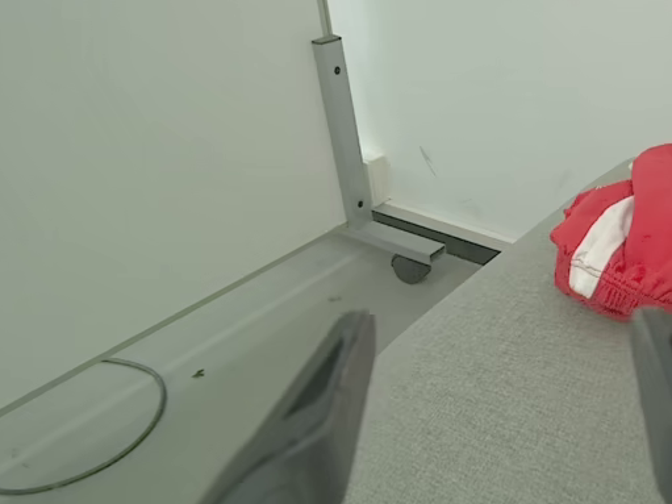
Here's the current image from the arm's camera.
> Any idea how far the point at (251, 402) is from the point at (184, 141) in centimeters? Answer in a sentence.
Measured in 3D, the distance from the point at (251, 402) to the point at (184, 141) is 35 centimetres.
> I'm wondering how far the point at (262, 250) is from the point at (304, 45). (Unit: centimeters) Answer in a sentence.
A string stretched from the point at (304, 45) to the point at (262, 250) would measure 31 centimetres.
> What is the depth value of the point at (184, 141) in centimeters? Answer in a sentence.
The point at (184, 141) lies at roughly 89 centimetres from the camera.
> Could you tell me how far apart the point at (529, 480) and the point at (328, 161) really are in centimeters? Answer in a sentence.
The actual distance between the point at (529, 480) and the point at (328, 161) is close to 82 centimetres.
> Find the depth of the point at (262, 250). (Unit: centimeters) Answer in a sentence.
Along the camera's viewing axis, the point at (262, 250) is 101 centimetres out.
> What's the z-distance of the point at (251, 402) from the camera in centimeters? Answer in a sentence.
The depth of the point at (251, 402) is 89 centimetres.
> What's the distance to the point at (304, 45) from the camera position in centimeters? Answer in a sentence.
Seen from the camera, the point at (304, 45) lies at a depth of 98 centimetres.
